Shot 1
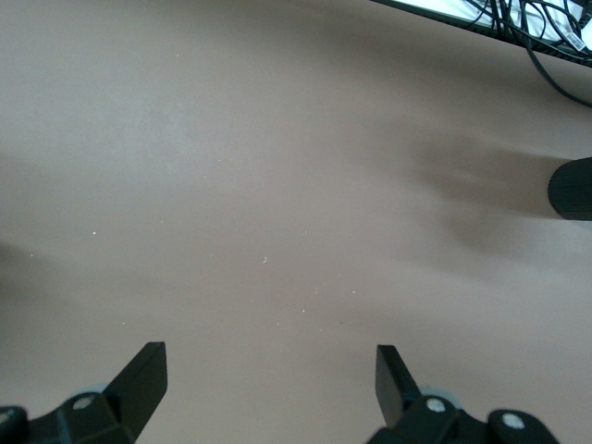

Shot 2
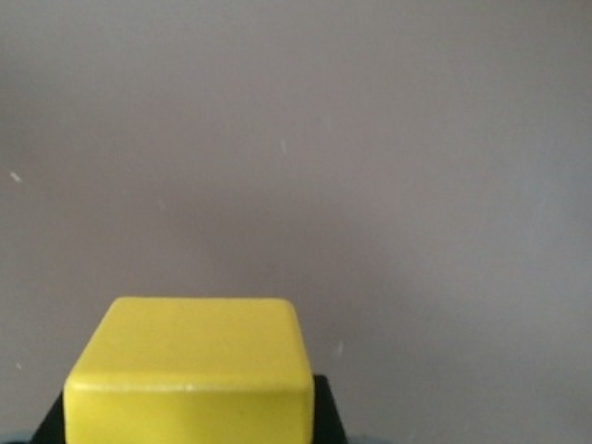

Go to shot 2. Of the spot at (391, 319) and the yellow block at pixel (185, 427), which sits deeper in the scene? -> The spot at (391, 319) lies farther out.
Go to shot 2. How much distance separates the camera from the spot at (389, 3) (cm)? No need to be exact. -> Close to 40 cm.
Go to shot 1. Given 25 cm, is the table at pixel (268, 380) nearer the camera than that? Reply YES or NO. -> NO
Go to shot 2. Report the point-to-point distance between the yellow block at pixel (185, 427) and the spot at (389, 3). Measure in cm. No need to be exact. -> They're about 34 cm apart.
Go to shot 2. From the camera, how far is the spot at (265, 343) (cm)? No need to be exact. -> Estimated at 14 cm.
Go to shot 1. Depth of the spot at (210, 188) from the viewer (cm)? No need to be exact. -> Roughly 55 cm.
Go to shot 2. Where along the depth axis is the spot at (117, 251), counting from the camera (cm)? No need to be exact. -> That's 43 cm.
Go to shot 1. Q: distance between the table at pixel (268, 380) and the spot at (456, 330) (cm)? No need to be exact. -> My estimate is 31 cm.
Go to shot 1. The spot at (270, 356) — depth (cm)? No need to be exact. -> Around 56 cm.
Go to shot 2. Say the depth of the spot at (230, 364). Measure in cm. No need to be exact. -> It's roughly 13 cm from the lens.
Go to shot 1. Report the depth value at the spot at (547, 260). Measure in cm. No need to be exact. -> That's 56 cm.
